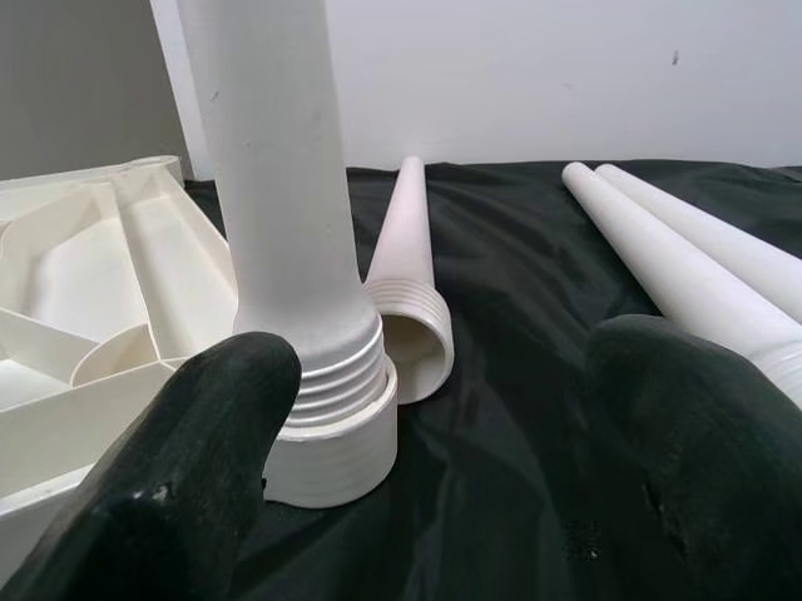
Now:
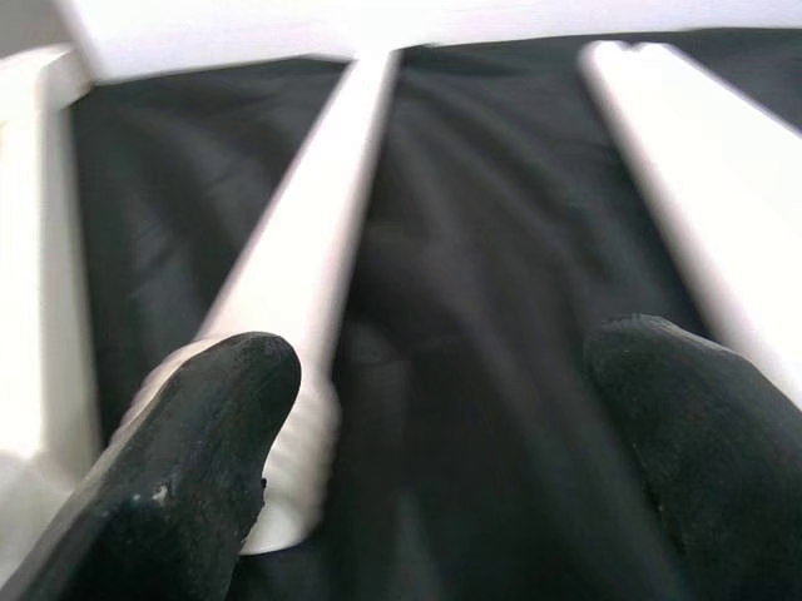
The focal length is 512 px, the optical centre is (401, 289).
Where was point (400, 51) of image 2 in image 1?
[426, 166]
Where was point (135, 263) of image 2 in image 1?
hidden
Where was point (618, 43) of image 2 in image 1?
[584, 164]
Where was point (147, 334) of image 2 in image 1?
hidden
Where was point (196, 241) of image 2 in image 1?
hidden
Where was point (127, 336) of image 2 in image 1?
hidden
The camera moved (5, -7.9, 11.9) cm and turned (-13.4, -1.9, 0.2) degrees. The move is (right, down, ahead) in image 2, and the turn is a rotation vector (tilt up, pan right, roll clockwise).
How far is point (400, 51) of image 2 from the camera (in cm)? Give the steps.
In image 1: (426, 166)
Lens distortion: small
Corrected for the turn = (426, 166) rotated by (13.4, 1.9, -0.2) degrees = (445, 29)
Shift in x = 445 - 400 = 45 px
Pixels from centre = 445 - 401 = 44 px
Depth = (focal length * move right - pixels from centre * move ahead) / shift = (512 * 5 - 44 * 11.9) / 45 = (2560 - 523.6) / 45 = 2036.4 / 45 = 45.3 cm
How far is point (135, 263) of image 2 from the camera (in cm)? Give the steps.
In image 1: hidden, so can't triangulate
Depth: about 23.8 cm
